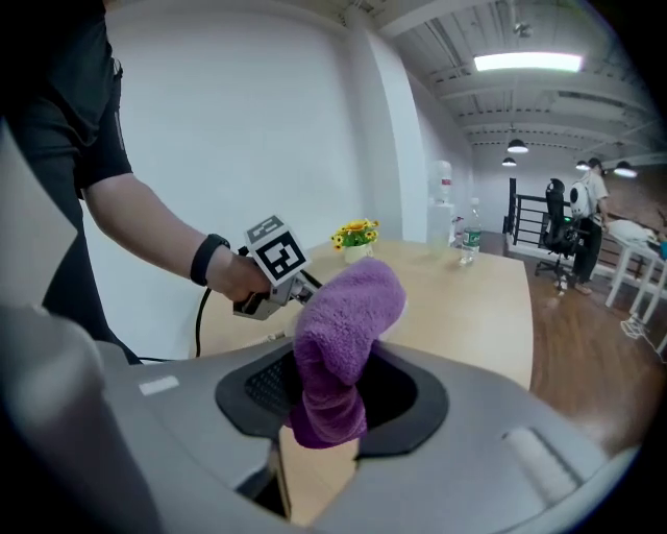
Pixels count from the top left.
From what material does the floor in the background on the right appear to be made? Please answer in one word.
Wood
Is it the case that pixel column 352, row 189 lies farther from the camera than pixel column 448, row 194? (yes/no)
no
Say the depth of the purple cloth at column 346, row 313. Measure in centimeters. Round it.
8 centimetres
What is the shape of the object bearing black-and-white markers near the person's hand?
It is shaped like a cube.
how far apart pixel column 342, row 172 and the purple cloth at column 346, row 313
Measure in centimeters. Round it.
113 centimetres
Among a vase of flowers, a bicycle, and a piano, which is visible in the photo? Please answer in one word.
Flowers
